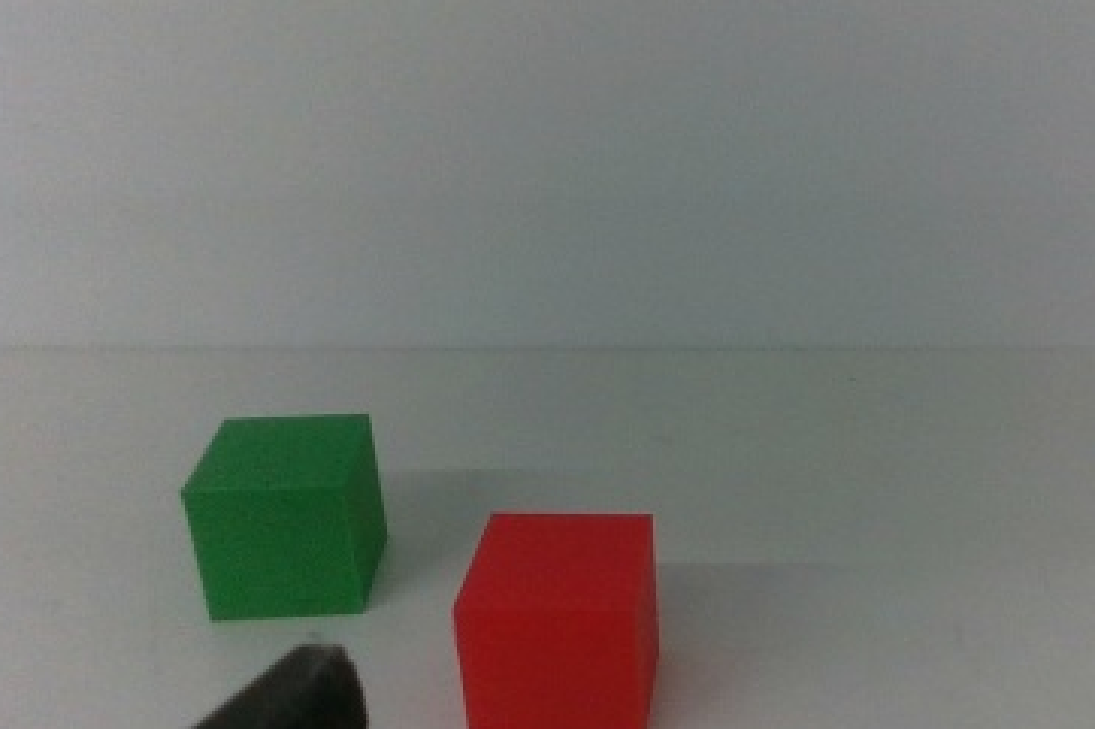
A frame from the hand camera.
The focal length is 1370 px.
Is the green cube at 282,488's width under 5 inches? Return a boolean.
true
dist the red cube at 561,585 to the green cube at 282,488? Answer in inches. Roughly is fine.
5 inches
